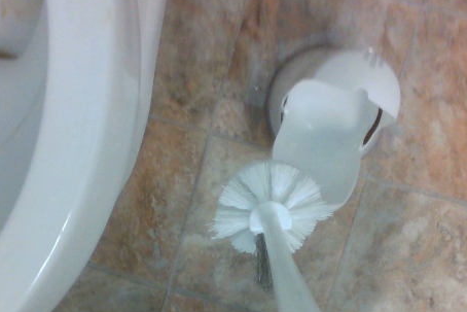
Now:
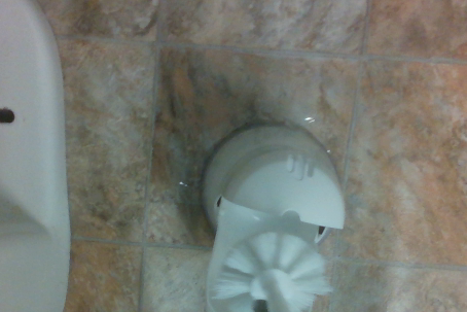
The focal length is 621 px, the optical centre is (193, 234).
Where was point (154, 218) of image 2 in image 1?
[223, 112]
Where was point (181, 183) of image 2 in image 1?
[252, 86]
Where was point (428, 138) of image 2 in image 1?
[465, 86]
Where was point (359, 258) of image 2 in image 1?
[388, 180]
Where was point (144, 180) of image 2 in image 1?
[221, 77]
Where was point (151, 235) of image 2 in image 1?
[218, 126]
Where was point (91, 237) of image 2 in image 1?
[166, 118]
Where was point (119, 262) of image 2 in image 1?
[186, 144]
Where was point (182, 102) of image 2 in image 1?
[268, 16]
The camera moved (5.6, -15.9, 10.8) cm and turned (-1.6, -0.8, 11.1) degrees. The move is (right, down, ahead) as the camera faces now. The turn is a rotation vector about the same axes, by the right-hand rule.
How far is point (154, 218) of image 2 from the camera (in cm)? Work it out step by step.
Same point in image 1: (223, 112)
Lens distortion: small
With the camera's turn undone = (223, 112) rotated by (1.6, 0.8, -11.1) degrees = (206, 90)
Shift in y = 90 − 218 = -128 px
Pixels from centre = 90 − 234 = -144 px
Depth = (focal length × move down − pixels from centre × move ahead) / shift = (621 × (-15.9) − (-144) × 10.8) / (-128) = (-9873.9 − (-1555.2)) / (-128) = -8318.7 / (-128) = 65.0 cm
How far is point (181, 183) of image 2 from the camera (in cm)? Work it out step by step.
Same point in image 1: (252, 86)
Lens distortion: small
With the camera's turn undone = (252, 86) rotated by (1.6, 0.8, -11.1) degrees = (230, 58)
Shift in y = 58 − 183 = -125 px
Pixels from centre = 58 − 234 = -176 px
Depth = (focal length × move down − pixels from centre × move ahead) / shift = (621 × (-15.9) − (-176) × 10.8) / (-125) = (-9873.9 − (-1900.8)) / (-125) = -7973.1 / (-125) = 63.8 cm
